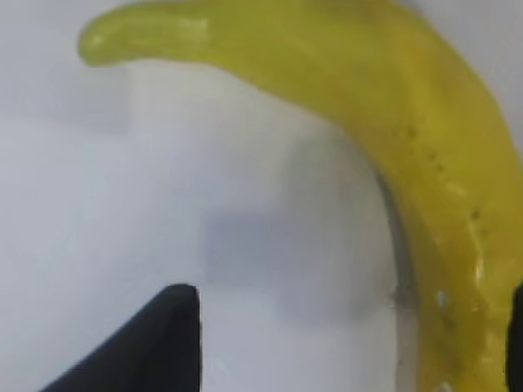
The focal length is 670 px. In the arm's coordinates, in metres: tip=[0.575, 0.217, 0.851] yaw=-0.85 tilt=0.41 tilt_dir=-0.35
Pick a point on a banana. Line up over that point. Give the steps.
Banana: pixel (318, 40)
Going straight down, the gripper lands at: (262, 226)
Offset right in the picture ≈ 0.006 m
Offset up in the picture ≈ 0.052 m
Picture right, in the arm's axes = (cos(yaw), sin(yaw)) = (cos(-0.85), sin(-0.85)) = (0.660, -0.751)
Picture up, in the arm's axes = (-sin(yaw), cos(yaw)) = (0.751, 0.660)
Move = offset right × picture right + offset up × picture up = 0.006 × (0.660, -0.751) + 0.052 × (0.751, 0.660) = (0.043, 0.030) m
Goal = tip + move = (0.575, 0.217) + (0.043, 0.030) = (0.618, 0.247) m
Length of the move = √(0.043² + 0.030²) = 0.052 m
Lined up before the move (within 0.02 m)? 0.052 ≥ 0.02, so no
